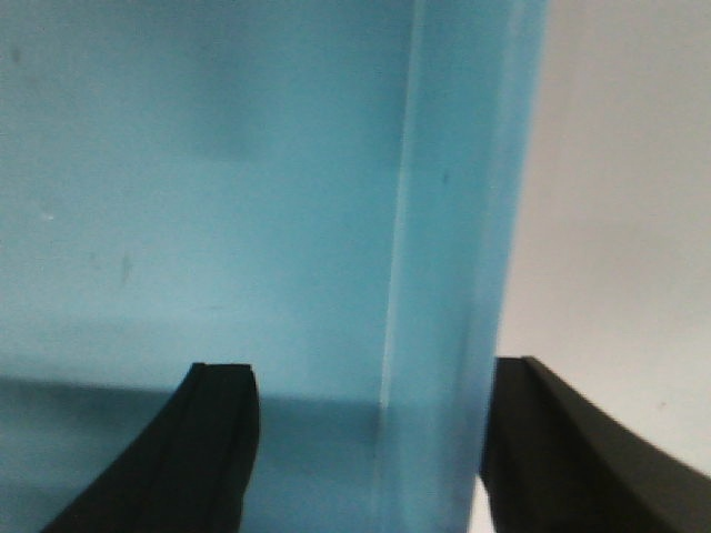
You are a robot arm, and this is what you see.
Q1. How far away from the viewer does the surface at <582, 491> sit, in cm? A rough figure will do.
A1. Approx. 8 centimetres.

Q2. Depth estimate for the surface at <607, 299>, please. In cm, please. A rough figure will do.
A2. Approx. 19 centimetres.

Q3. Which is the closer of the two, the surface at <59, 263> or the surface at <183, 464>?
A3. The surface at <183, 464>.

